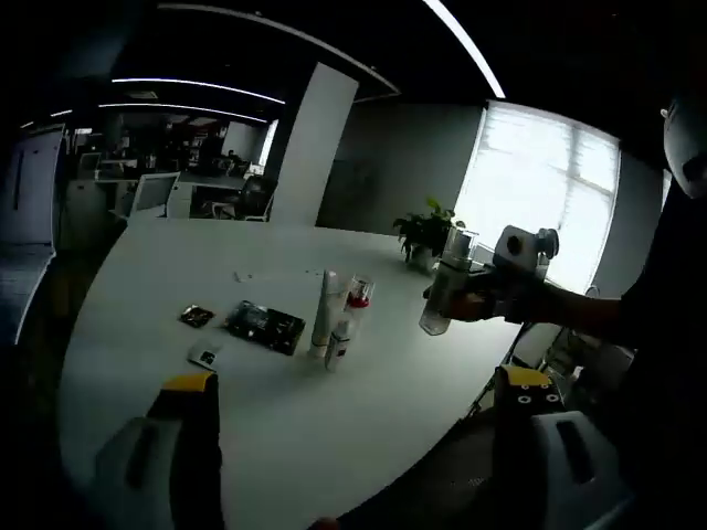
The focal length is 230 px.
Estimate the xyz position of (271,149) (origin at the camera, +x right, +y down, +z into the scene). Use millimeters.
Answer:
(-1219, -1627, 2830)

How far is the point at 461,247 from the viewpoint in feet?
0.73

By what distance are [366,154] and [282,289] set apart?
10.821ft

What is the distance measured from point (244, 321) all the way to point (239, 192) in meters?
2.18

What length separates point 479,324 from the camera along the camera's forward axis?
2.487 feet

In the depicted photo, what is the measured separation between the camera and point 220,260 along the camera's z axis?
0.64 m

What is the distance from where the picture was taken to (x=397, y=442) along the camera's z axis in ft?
0.91

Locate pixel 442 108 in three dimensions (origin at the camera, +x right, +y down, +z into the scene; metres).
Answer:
(1.123, -2.081, 2.441)

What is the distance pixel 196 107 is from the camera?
3066 mm

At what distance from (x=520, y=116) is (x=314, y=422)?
3.12 meters

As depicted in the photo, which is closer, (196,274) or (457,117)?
(196,274)

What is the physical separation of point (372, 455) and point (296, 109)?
318.9 centimetres

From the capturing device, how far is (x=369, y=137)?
330.2 cm

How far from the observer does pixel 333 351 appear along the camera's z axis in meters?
0.38

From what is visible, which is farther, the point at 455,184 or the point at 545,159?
the point at 455,184

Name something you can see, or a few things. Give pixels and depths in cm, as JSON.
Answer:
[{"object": "flat black pack", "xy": [265, 325], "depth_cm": 44.8}, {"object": "small bottle", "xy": [338, 345], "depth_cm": 36.8}, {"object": "tall white tube", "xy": [328, 309], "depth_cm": 37.8}, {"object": "white table", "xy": [166, 276], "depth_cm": 45.6}, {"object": "potted plant", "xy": [425, 232], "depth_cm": 108.9}]

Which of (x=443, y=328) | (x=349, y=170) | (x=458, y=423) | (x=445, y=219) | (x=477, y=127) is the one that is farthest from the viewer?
(x=349, y=170)

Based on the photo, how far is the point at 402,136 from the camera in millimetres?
2900
